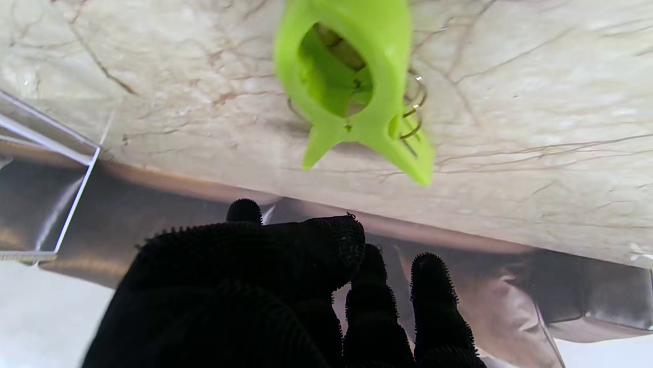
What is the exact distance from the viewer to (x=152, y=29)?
0.143 meters

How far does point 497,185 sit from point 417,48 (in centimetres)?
16.8

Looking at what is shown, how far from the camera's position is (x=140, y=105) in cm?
24.0

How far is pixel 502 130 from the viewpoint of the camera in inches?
6.23

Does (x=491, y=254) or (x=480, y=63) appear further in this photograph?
(x=491, y=254)

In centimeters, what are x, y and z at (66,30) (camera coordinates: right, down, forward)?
(-14.7, -9.4, 15.9)

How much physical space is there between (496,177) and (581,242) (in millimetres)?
234

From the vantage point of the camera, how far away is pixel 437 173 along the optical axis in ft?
0.781

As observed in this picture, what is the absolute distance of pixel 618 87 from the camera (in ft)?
0.364

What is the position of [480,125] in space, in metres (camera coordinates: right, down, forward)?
(0.092, -0.039, 0.159)

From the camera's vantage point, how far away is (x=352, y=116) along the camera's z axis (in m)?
0.127

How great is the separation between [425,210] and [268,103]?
258 millimetres

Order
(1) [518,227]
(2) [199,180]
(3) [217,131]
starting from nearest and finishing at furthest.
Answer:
(3) [217,131], (1) [518,227], (2) [199,180]

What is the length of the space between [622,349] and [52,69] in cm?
69.7

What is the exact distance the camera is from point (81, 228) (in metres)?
0.495

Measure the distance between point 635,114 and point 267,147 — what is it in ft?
0.810

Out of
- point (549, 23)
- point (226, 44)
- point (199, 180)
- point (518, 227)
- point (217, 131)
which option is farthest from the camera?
point (199, 180)

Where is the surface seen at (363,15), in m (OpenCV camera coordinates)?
(0.012, -0.049, 0.076)

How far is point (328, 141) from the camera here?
158mm

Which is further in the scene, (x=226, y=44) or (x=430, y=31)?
(x=226, y=44)

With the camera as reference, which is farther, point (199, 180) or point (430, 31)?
point (199, 180)

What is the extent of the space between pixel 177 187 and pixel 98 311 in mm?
228

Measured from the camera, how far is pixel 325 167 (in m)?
0.290
